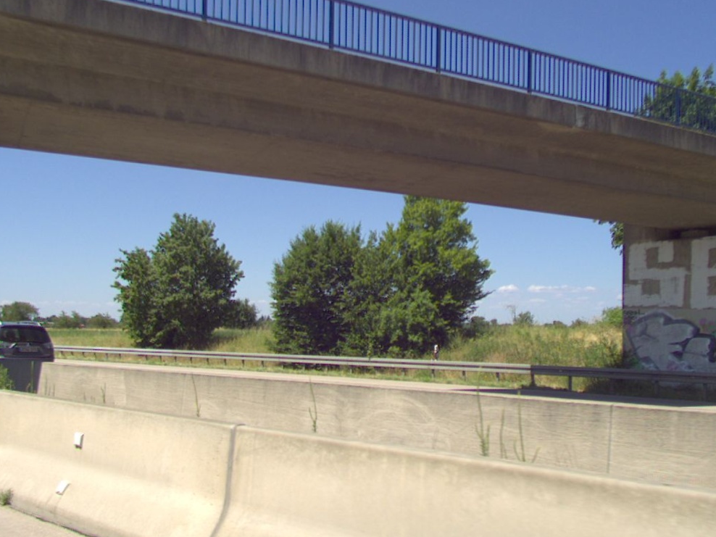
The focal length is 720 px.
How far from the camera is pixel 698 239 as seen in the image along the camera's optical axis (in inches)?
930

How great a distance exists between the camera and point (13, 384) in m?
11.1

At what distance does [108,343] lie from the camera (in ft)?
56.6

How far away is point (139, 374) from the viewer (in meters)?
8.89

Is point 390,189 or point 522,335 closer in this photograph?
point 390,189

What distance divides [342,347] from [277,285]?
4.72m

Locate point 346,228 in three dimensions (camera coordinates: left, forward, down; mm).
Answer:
(564, 34794, -1846)

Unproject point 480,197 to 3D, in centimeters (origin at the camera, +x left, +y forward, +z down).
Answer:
(-330, 1972, -185)

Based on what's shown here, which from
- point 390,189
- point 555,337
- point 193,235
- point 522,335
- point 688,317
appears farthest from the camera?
point 193,235

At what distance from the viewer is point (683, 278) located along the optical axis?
23.8 meters

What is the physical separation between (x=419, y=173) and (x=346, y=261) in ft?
57.4

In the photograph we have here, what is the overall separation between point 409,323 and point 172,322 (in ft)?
61.7

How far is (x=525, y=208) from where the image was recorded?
21.1 meters

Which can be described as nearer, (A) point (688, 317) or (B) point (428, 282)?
(A) point (688, 317)

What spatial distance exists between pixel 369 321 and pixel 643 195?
16070 millimetres

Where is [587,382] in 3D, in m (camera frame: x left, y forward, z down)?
(-7.94, 24.95, 3.84)

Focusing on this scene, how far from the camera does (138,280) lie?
4536 centimetres

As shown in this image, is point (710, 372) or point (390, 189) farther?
point (710, 372)

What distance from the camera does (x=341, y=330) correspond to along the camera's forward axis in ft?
111

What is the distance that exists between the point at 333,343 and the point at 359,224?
225 inches

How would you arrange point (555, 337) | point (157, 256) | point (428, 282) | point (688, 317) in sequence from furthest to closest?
point (157, 256) > point (428, 282) > point (555, 337) > point (688, 317)

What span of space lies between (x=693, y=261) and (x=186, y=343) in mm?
31157

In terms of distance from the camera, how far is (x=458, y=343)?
1269 inches
